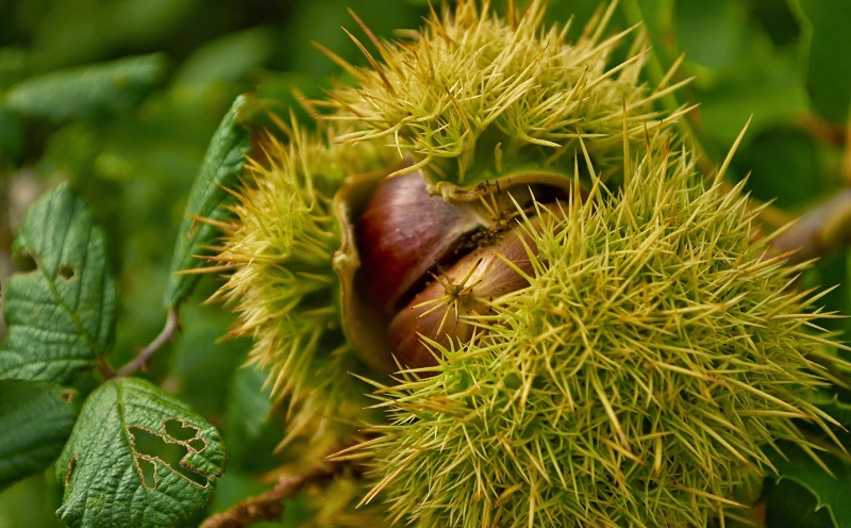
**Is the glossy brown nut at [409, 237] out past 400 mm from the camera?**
No.

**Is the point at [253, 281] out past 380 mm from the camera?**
No.

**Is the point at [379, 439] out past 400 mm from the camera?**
No.

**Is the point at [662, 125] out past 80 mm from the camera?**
Yes.

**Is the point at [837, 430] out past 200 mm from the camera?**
No.

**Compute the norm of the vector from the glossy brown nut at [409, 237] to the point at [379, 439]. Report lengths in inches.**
1.0 in.

